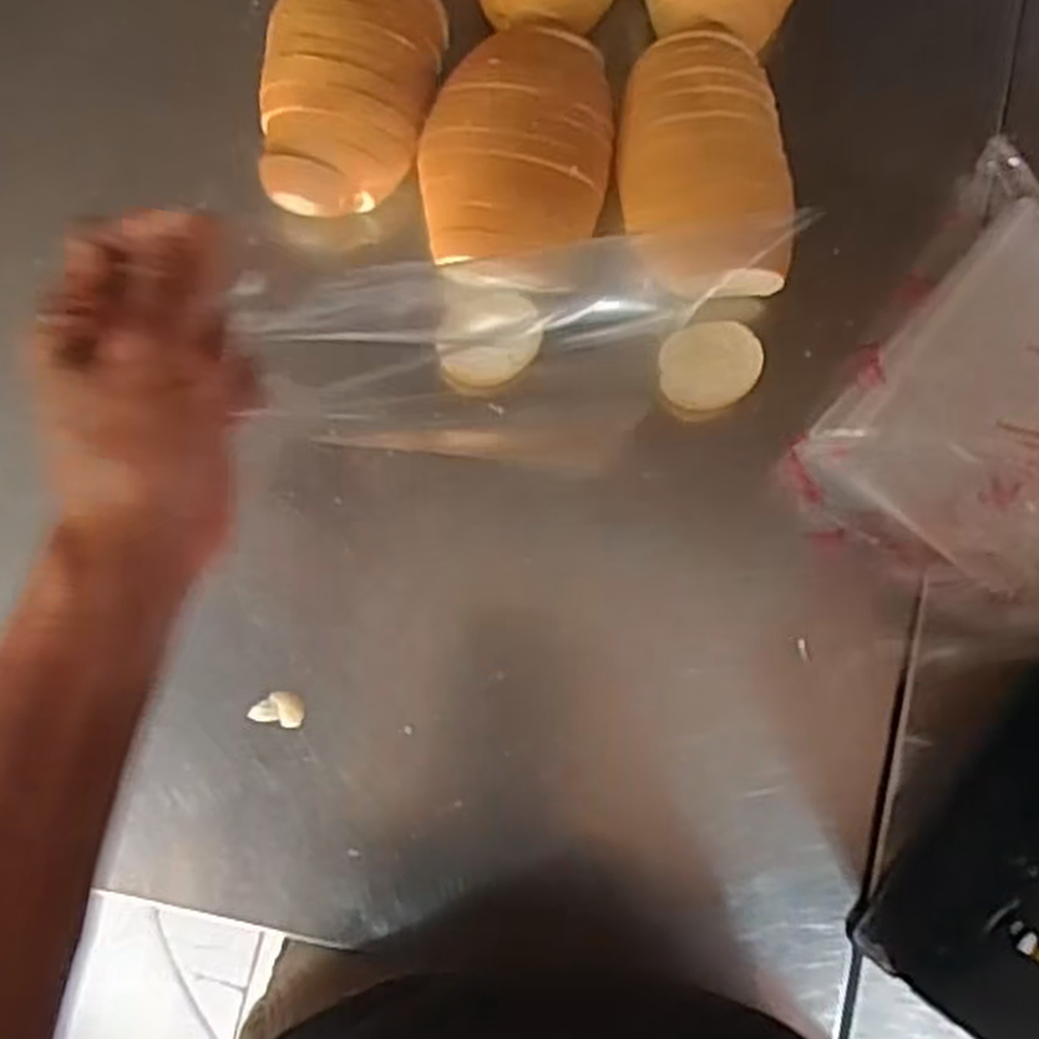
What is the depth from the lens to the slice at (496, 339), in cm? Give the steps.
Opposite edges: (438, 339), (542, 339)
Actual size parallel to the image plane ~ 5.6 cm
Size in pixels = 542 - 438 = 104 px
Focal length ~ 1000 px
Depth = focal length * actual size / size in pixels = 1000 * 5.6 / 104 = 53.8 cm
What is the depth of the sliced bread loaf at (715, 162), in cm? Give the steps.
Opposite edges: (703, 28), (703, 294)
Actual size parallel to the image plane ~ 14.2 cm
Size in pixels = 294 - 28 = 266 px
Depth = focal length * actual size / size in pixels = 1000 * 14.2 / 266 = 53.4 cm
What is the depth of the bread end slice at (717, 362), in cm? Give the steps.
Opposite edges: (657, 366), (763, 366)
Actual size parallel to the image plane ~ 5.8 cm
Size in pixels = 763 - 657 = 106 px
Depth = focal length * actual size / size in pixels = 1000 * 5.8 / 106 = 54.7 cm
